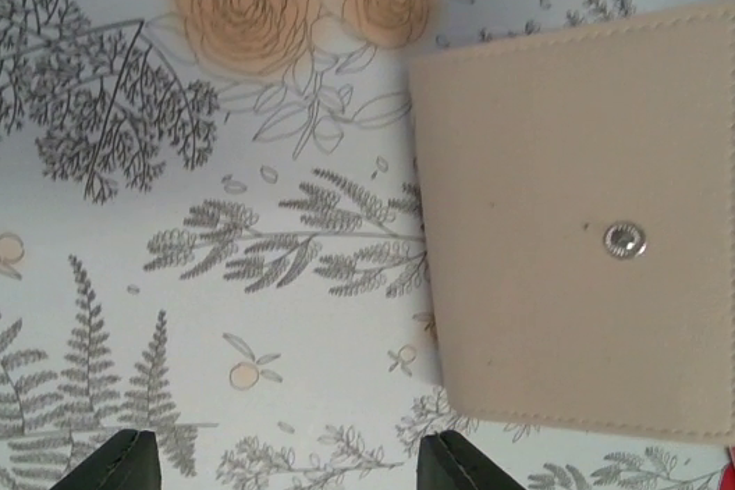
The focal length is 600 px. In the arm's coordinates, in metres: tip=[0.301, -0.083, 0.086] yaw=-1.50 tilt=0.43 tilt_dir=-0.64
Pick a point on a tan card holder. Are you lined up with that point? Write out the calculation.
Tan card holder: at (583, 128)
Going straight down, the gripper lands at: (213, 336)
Error right in the picture ≈ 0.082 m
Error up in the picture ≈ 0.055 m
Picture right, in the arm's axes = (cos(yaw), sin(yaw)) = (cos(-1.50), sin(-1.50)) = (0.071, -0.997)
Picture up, in the arm's axes = (-sin(yaw), cos(yaw)) = (0.997, 0.071)
Move = error right × picture right + error up × picture up = 0.082 × (0.071, -0.997) + 0.055 × (0.997, 0.071) = (0.061, -0.078) m
Target = tip + move = (0.301, -0.083) + (0.061, -0.078) = (0.362, -0.161) m
Length of the move = √(0.061² + (-0.078)²) = 0.099 m
Lined up (within 0.02 m)? 0.099 ≥ 0.02, so no
